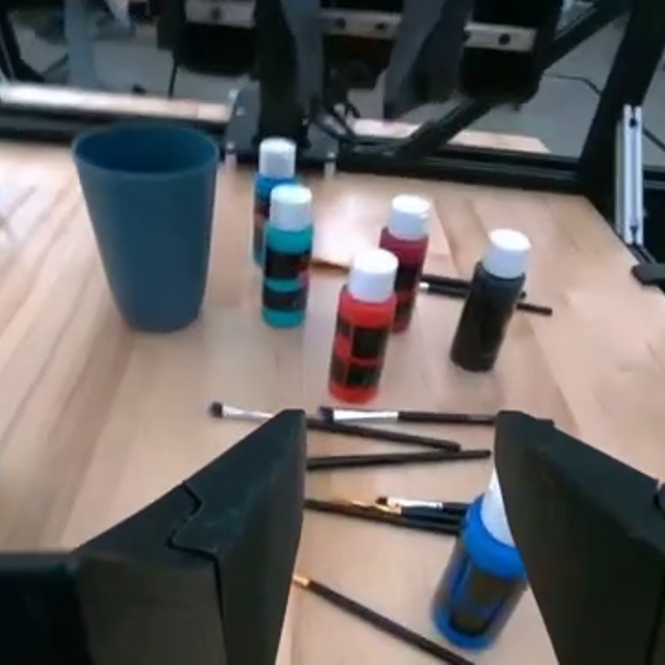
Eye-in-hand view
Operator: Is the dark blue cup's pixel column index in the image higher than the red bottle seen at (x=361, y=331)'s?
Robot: no
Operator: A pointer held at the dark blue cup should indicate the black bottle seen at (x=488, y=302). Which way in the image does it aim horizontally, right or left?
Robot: right
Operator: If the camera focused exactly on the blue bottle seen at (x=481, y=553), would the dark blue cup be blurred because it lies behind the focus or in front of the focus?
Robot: behind the focus
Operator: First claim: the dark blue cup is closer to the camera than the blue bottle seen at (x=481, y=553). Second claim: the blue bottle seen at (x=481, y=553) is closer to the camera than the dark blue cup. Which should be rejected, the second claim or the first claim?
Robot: the first claim
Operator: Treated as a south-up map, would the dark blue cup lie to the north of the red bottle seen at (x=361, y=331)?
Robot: no
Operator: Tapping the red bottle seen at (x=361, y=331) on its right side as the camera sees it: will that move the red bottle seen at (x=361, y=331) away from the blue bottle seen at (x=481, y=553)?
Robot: yes
